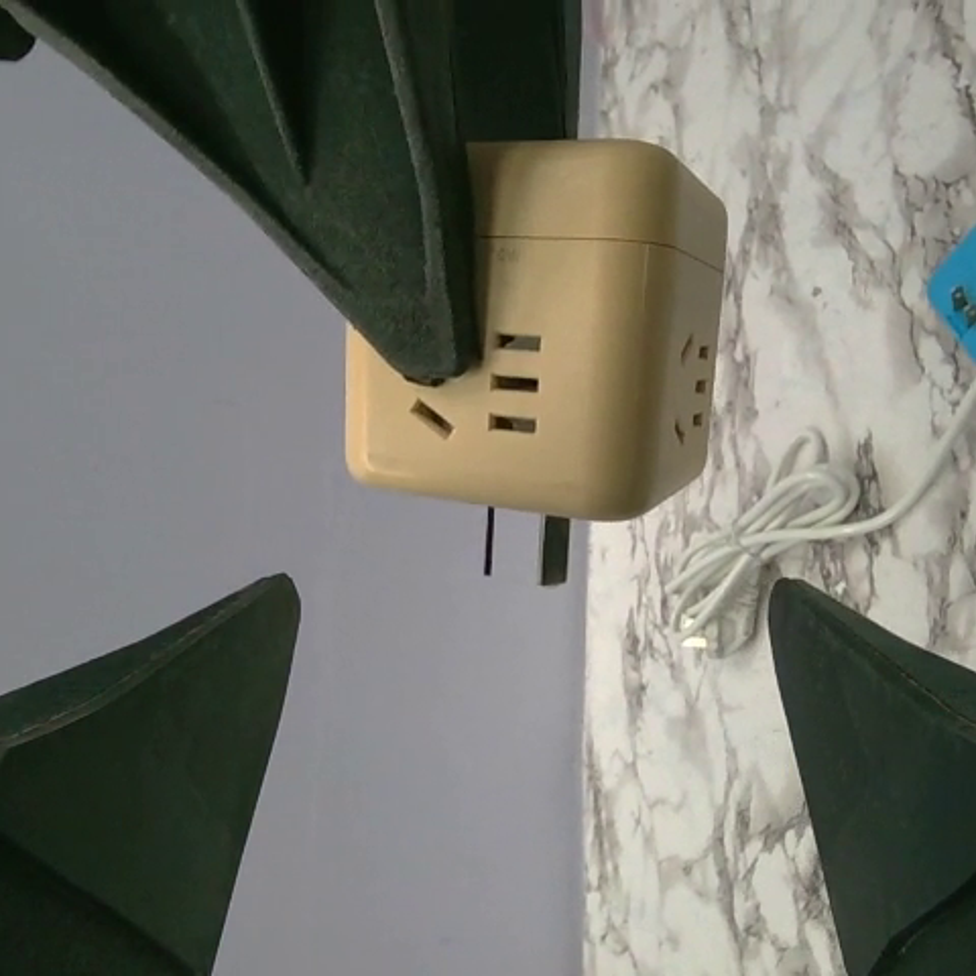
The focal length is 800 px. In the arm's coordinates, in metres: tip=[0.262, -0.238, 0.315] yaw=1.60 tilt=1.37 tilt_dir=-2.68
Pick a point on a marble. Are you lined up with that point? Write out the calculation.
Marble: pixel (857, 131)
Where the gripper would land, going straight down: right of the image
Error right in the image ≈ -0.160 m
Error up in the image ≈ 0.308 m
Image right, in the arm's axes = (cos(yaw), sin(yaw)) = (cos(1.60), sin(1.60)) = (-0.029, 1.000)
Image up, in the arm's axes = (-sin(yaw), cos(yaw)) = (-1.000, -0.029)
Move = error right × image right + error up × image up = -0.160 × (-0.029, 1.000) + 0.308 × (-1.000, -0.029) = (-0.303, -0.169) m
New position = tip + move = (0.262, -0.238) + (-0.303, -0.169) = (-0.041, -0.407) m
Length of the move = √((-0.303)² + (-0.169)²) = 0.347 m
Lined up (within 0.02 m)? 0.347 ≥ 0.02, so no
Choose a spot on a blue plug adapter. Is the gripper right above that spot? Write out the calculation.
Blue plug adapter: pixel (974, 285)
Where the gripper would land, going straight down: right of the image
Error right in the image ≈ -0.089 m
Error up in the image ≈ 0.170 m
Image right, in the arm's axes = (cos(yaw), sin(yaw)) = (cos(1.60), sin(1.60)) = (-0.029, 1.000)
Image up, in the arm's axes = (-sin(yaw), cos(yaw)) = (-1.000, -0.029)
Move = error right × image right + error up × image up = -0.089 × (-0.029, 1.000) + 0.170 × (-1.000, -0.029) = (-0.167, -0.094) m
New position = tip + move = (0.262, -0.238) + (-0.167, -0.094) = (0.095, -0.332) m
Length of the move = √((-0.167)² + (-0.094)²) = 0.192 m
Lined up (within 0.02 m)? 0.192 ≥ 0.02, so no
